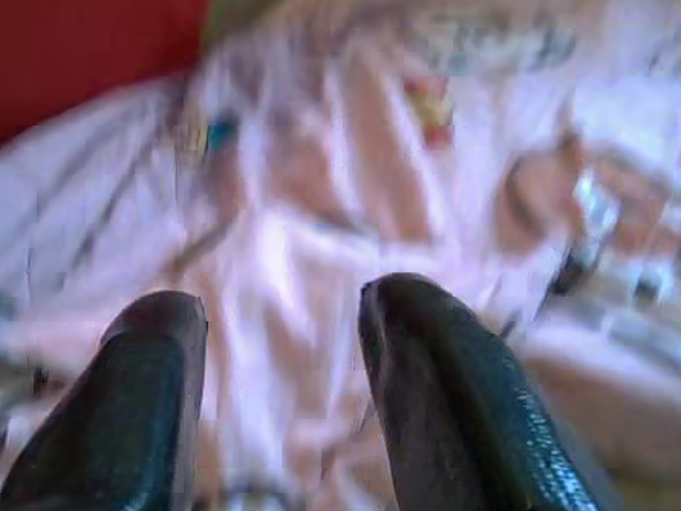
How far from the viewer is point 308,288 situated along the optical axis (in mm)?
389

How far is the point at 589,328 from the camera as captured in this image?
0.40 metres

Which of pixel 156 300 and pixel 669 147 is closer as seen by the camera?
pixel 156 300

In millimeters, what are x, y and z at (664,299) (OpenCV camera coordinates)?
(210, 29, 419)

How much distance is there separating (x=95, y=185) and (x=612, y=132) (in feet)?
1.70

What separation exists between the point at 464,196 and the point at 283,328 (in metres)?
0.27

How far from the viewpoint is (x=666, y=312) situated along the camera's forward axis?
1.343 ft

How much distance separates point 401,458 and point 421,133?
1.904 ft

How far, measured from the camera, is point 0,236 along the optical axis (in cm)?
43.8

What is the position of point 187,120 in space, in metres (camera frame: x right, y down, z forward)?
(-0.156, -0.136, 0.612)

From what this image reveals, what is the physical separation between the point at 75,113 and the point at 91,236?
157 mm

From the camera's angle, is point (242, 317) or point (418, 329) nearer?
point (418, 329)

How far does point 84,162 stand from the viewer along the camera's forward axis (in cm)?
52.5

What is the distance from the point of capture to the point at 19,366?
1.168 ft

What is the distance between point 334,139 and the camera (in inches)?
24.06

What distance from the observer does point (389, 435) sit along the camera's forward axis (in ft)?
0.30

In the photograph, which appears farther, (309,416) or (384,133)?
(384,133)

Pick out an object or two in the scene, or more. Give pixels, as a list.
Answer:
- blanket [297, 205]
